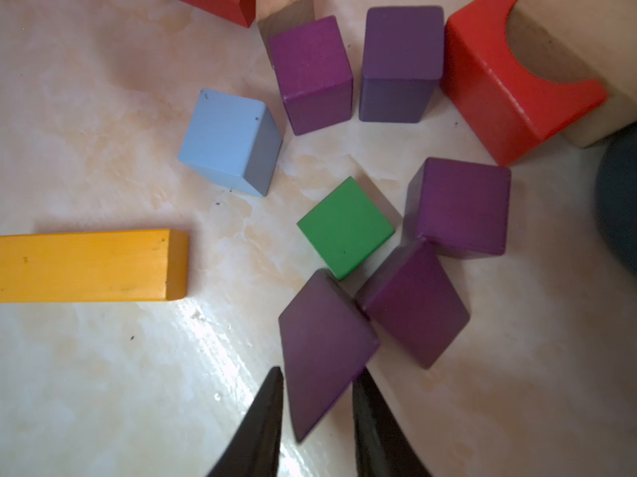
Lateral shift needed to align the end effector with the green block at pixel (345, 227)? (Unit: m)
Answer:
right by 0.012
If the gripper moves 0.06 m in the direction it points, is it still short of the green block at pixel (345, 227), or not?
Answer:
Nope
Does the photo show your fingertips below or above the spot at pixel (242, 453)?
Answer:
Above
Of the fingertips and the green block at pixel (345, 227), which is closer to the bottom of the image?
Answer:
The fingertips
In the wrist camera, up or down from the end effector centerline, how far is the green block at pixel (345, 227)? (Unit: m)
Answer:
up by 0.039
